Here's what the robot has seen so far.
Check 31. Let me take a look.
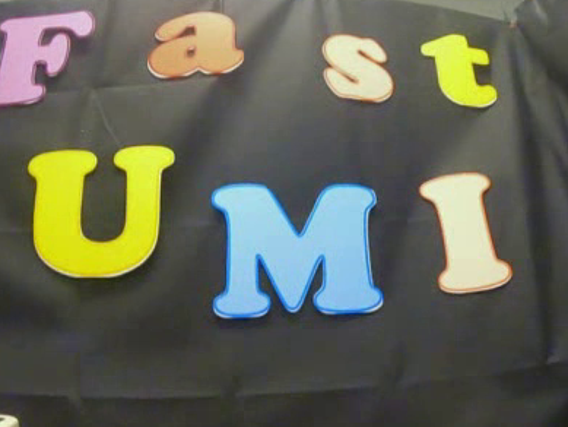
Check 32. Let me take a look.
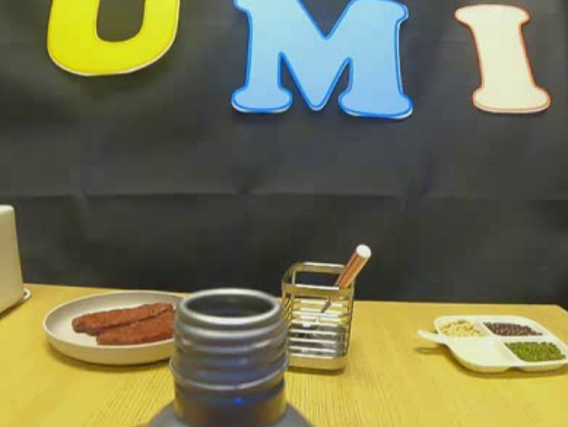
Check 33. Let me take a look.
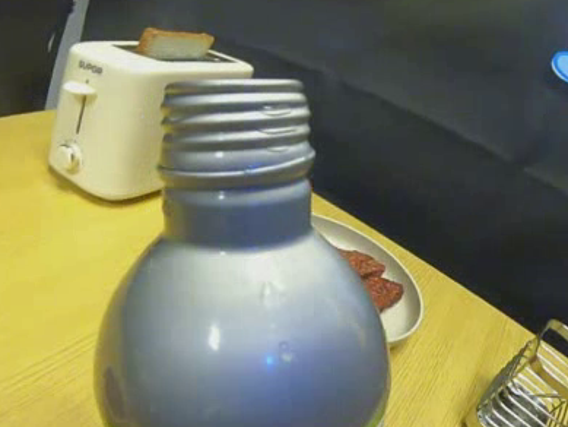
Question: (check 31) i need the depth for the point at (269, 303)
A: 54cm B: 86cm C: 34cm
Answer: B

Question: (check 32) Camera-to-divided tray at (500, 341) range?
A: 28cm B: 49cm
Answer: B

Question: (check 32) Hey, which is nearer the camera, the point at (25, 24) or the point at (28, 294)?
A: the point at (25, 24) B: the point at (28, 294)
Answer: B

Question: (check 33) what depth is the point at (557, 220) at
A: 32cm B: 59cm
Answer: B

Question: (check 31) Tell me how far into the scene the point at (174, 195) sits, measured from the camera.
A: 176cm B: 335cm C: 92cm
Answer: C

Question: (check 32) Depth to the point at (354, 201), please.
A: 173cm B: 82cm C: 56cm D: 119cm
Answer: B

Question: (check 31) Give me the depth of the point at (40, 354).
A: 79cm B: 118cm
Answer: A

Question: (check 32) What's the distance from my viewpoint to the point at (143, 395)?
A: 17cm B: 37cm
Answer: B

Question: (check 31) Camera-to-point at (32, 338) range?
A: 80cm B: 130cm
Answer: A

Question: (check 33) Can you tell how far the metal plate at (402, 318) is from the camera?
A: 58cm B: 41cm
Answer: B

